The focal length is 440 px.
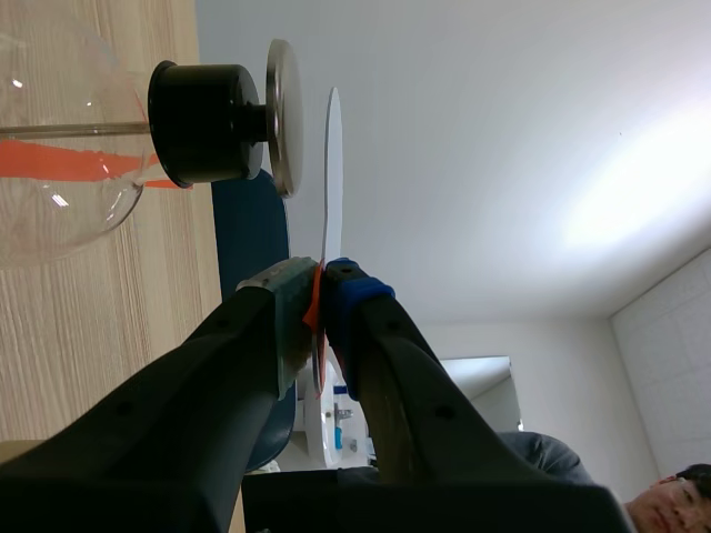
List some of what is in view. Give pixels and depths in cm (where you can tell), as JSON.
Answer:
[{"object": "plate", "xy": [278, 117], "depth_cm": 11.9}, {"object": "disc", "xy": [331, 168]}]

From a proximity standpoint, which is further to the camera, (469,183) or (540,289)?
(540,289)

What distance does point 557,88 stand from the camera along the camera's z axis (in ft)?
3.966

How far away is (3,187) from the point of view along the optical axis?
0.118m

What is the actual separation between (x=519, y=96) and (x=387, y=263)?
3.468 ft

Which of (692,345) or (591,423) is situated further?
(591,423)

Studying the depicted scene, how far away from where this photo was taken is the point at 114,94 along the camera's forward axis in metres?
0.129

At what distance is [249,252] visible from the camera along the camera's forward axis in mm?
595

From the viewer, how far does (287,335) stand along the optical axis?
0.356ft

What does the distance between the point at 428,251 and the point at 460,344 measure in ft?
3.519

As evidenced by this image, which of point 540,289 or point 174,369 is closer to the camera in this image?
point 174,369

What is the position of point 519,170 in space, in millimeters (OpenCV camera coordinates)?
(553, -330, 1527)

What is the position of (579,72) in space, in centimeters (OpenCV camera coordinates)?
(58.9, -52.0, 116.5)

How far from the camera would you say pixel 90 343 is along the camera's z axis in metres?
0.275

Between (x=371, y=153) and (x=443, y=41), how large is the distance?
435 millimetres

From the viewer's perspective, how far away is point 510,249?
2021 mm

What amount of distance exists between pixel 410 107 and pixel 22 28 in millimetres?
1212

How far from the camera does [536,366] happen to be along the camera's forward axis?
2768mm
